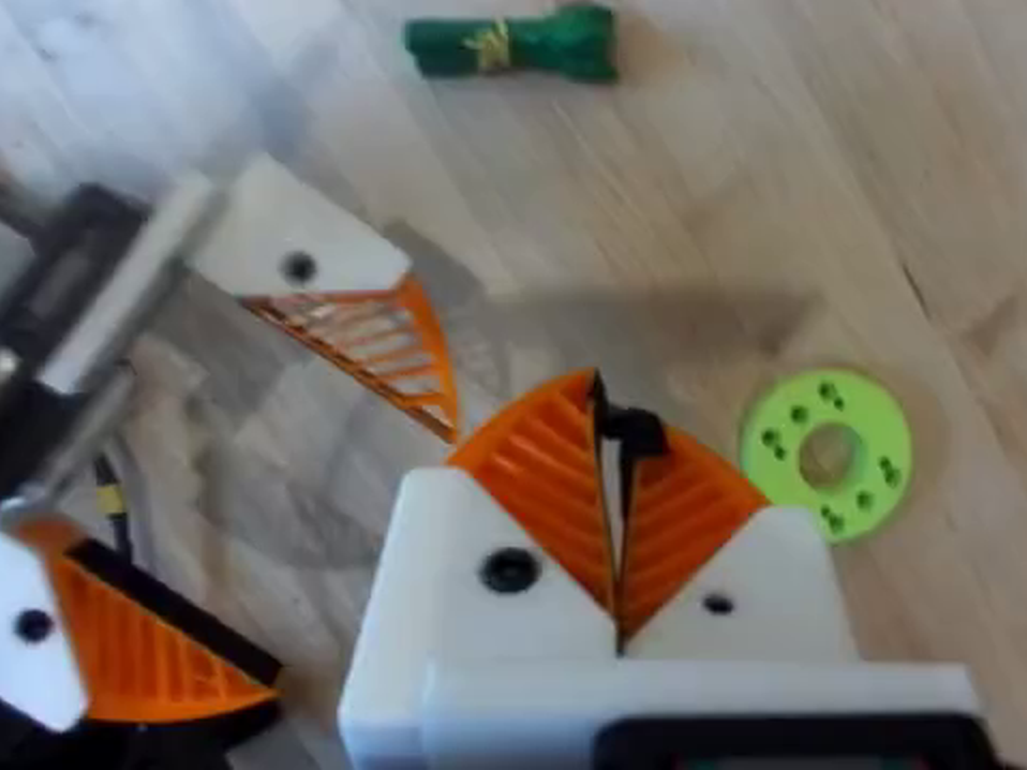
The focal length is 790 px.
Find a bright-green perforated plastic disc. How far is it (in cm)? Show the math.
Pixel: (830, 395)
Edges: (759, 399), (904, 496)
Size in the image = √((904 - 759)² + (496 - 399)²) = 174 px
True size ≈ 9.3 cm
Depth = focal length × true size / size in the image = 790 × 9.3 / 174 = 42.2 cm
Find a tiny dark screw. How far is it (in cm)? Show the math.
Pixel: (511, 569)
Edges: (481, 570), (539, 570)
Size in the image = 539 - 481 = 58 px
True size ≈ 1.0 cm
Depth = focal length × true size / size in the image = 790 × 1.0 / 58 = 13.6 cm
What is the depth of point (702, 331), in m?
0.41
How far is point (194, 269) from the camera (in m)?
0.22
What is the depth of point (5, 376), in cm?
20.9
